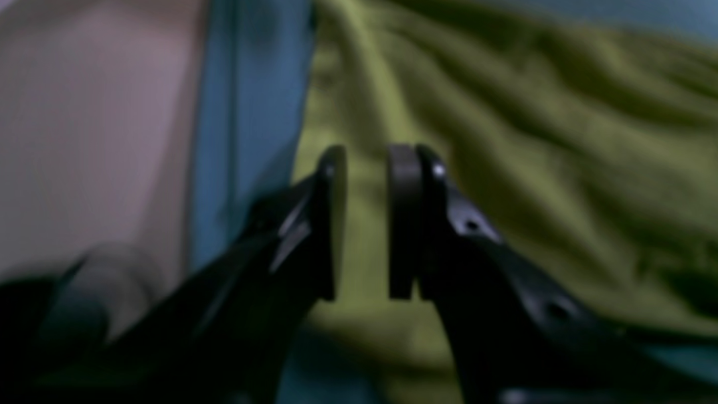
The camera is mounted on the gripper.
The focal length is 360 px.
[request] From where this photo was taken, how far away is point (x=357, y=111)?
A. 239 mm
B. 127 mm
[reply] A.
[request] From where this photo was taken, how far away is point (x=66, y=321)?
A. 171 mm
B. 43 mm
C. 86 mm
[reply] A.
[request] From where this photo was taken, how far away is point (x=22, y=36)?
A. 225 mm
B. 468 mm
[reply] A.
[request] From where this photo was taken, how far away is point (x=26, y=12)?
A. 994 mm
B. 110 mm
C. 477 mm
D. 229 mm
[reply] D.
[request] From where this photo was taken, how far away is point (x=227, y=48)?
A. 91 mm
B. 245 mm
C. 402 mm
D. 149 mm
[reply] B.
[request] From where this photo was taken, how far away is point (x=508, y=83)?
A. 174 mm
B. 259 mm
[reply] B.
